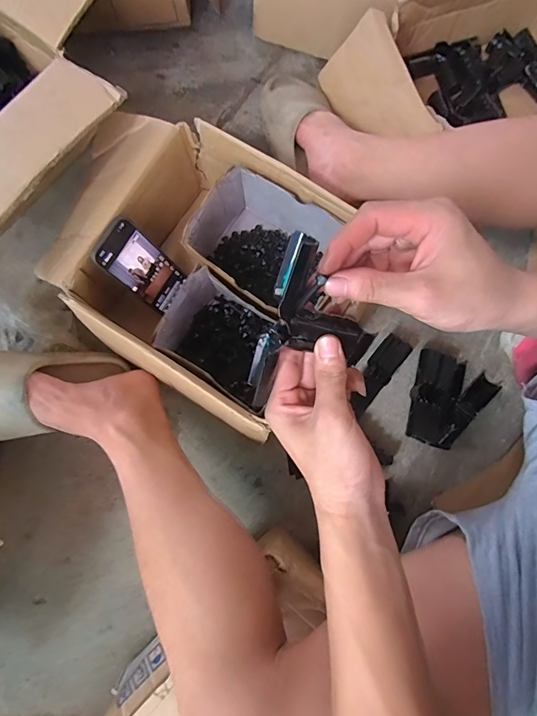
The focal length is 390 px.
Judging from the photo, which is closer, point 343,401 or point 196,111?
point 343,401

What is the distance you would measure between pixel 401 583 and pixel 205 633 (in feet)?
0.594

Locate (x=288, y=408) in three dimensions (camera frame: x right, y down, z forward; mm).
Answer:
(15, 38, 293)

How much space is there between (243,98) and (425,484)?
0.707 metres

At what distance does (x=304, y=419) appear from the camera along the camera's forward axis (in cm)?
28.7

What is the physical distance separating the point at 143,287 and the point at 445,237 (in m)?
0.414

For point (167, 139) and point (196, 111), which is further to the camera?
point (196, 111)

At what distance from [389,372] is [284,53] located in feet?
2.008

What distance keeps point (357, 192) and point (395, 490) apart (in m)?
0.420

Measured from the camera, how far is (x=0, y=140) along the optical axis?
490 mm

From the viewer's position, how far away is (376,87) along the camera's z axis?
0.564m

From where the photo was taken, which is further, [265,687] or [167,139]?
[167,139]

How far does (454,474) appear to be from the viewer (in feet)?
1.859

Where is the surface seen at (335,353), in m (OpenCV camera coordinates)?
(0.047, -0.003, 0.271)

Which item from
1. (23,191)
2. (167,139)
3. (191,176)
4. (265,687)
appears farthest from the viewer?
(191,176)

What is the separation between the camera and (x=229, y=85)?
27.13 inches

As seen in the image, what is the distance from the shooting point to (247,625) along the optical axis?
1.123ft

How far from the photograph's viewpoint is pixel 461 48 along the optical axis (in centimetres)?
64.0

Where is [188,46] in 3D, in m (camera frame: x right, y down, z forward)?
(-0.147, -0.568, 0.707)

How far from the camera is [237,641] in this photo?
33.2 cm

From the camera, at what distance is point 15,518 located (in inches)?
20.87

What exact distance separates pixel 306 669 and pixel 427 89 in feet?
2.738

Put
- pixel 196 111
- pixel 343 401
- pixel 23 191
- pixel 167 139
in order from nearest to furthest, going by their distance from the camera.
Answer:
pixel 343 401, pixel 23 191, pixel 167 139, pixel 196 111
